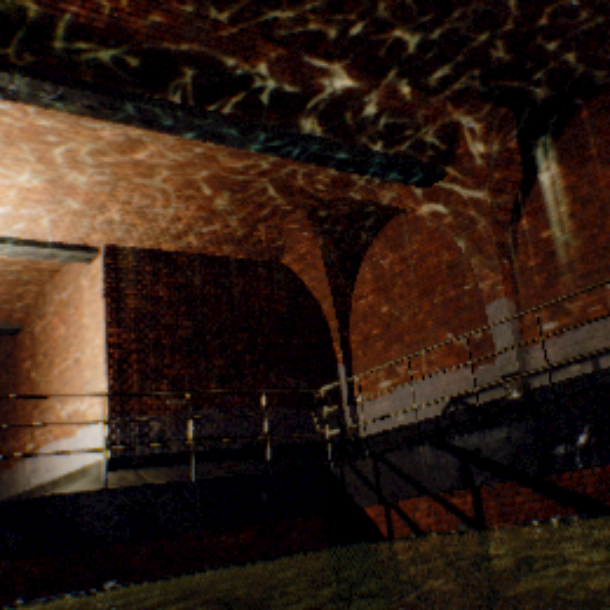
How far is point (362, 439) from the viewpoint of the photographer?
1530 centimetres

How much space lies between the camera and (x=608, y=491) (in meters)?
8.01

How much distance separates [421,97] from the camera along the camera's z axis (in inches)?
412

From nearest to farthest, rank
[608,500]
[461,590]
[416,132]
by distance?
[608,500]
[461,590]
[416,132]

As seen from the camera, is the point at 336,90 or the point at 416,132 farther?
the point at 416,132

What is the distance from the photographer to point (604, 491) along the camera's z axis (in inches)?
317

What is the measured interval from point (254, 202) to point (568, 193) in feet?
18.2

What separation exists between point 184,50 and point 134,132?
1957mm

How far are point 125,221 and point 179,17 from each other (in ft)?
18.4

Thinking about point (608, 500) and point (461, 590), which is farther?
point (461, 590)

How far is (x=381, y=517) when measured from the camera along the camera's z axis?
1132cm

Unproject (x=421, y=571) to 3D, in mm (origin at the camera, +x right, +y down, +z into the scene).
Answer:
(1702, 3704, 10512)

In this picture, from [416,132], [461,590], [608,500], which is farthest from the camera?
[416,132]

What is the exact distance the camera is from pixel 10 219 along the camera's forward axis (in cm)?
1288

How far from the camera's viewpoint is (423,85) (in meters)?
10.2

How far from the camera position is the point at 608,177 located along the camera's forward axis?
10.7m

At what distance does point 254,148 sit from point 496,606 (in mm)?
6874

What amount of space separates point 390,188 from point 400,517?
18.0ft

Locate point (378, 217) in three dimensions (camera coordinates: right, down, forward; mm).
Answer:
(1581, -1778, 14892)

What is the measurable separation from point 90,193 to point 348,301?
228 inches

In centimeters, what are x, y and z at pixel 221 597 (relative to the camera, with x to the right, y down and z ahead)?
(-105, 405, 1093)

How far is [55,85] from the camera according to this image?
8.88 metres
